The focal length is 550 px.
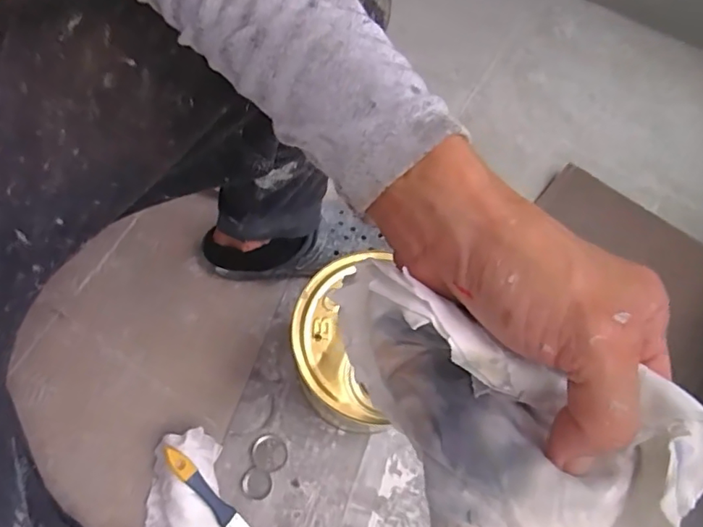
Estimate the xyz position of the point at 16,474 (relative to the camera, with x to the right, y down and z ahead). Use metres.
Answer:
(-0.302, 0.190, 0.480)

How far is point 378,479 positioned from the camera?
670mm

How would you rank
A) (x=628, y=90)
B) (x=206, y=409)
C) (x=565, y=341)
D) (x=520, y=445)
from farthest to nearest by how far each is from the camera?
1. (x=628, y=90)
2. (x=206, y=409)
3. (x=520, y=445)
4. (x=565, y=341)

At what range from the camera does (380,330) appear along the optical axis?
26.4 centimetres

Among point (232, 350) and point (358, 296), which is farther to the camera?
point (232, 350)

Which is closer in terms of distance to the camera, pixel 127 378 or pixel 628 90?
pixel 127 378

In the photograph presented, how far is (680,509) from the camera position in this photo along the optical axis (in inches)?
7.81

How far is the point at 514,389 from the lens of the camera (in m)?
0.216

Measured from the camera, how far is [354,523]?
0.651 meters

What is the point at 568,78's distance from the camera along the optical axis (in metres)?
0.867

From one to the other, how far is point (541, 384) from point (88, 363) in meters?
0.622

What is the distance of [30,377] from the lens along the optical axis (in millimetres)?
665

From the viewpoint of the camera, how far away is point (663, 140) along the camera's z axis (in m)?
0.851

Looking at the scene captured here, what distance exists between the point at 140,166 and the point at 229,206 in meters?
0.185

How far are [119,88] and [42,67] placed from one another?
2.39 inches

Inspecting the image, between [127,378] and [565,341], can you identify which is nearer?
[565,341]

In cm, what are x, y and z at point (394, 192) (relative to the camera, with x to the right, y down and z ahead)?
(1.6, -2.8, 21.6)

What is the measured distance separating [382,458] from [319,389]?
22.1cm

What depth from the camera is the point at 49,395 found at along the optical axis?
2.163 ft

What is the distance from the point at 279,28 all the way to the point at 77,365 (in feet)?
1.960

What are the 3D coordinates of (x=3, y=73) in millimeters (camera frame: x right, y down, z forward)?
(-235, -128, 351)

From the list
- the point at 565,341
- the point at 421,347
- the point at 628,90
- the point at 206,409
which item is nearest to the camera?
the point at 565,341

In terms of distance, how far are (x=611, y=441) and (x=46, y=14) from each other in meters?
0.386
